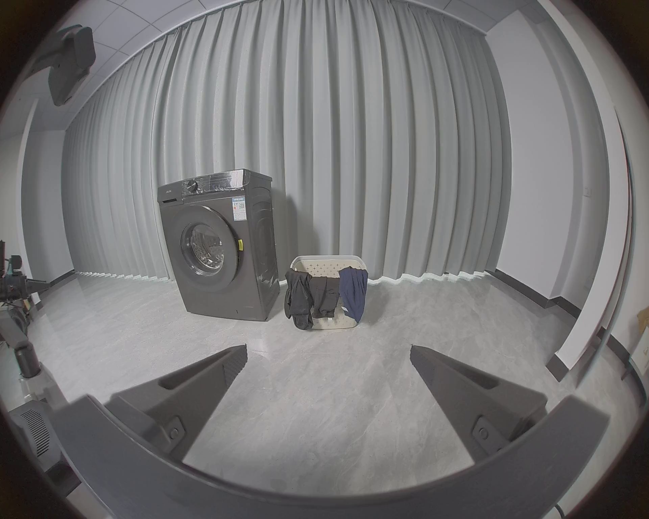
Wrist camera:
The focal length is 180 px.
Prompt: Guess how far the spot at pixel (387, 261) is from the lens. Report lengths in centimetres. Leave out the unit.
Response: 146.3

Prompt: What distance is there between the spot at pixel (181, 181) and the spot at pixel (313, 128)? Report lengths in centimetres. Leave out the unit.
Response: 98.1

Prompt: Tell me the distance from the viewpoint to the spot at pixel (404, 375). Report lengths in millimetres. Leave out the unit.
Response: 637

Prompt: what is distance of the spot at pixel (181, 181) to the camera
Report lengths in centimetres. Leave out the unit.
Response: 72.0

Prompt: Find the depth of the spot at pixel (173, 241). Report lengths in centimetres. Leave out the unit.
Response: 80.2

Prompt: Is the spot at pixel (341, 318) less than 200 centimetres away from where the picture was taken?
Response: yes

